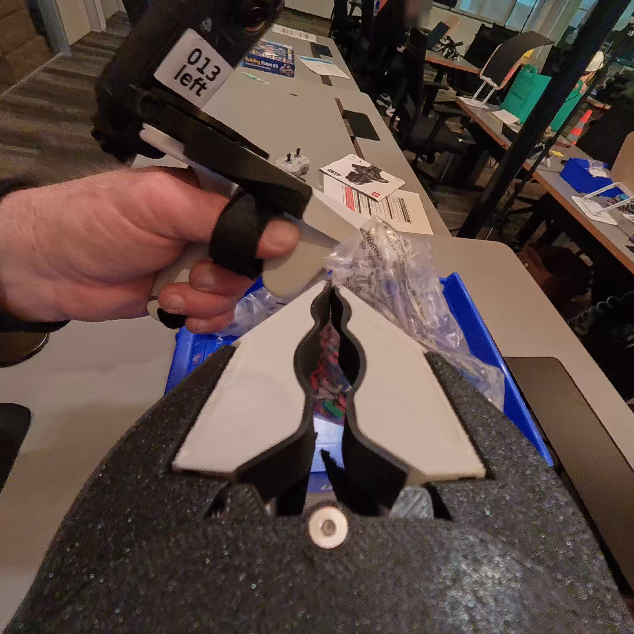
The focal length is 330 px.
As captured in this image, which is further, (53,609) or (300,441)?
(300,441)

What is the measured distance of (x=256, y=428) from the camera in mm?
72

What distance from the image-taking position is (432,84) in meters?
2.395

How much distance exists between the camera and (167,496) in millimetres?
60

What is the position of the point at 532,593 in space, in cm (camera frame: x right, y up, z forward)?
(2.9, -3.7, 4.4)

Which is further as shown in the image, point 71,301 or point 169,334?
point 169,334

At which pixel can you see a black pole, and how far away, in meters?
(553, 95), 0.667 meters

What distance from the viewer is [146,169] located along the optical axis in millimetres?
160

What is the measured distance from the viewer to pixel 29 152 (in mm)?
2056

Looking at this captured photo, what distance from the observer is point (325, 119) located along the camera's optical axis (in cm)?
117.2

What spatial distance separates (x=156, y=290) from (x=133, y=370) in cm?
17.8

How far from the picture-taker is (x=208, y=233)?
154 millimetres

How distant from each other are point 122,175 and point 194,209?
0.039 meters

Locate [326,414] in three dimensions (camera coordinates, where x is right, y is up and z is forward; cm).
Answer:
(0.8, -7.6, 25.9)

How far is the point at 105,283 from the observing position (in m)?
0.179

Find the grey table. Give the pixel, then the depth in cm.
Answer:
(511, 277), 57.1 cm

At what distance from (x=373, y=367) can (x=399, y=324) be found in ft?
0.220

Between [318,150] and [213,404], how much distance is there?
3.469ft

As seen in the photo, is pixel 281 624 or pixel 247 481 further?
pixel 247 481
